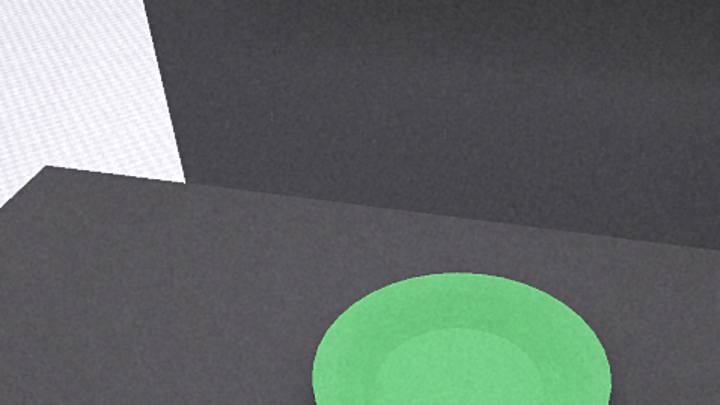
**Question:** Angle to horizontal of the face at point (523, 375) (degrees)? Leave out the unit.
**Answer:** 0

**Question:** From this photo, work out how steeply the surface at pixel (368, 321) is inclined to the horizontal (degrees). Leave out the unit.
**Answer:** 28

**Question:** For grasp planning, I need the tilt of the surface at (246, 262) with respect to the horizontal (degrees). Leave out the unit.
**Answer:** 0

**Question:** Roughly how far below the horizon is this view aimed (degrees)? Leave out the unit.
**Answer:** 35

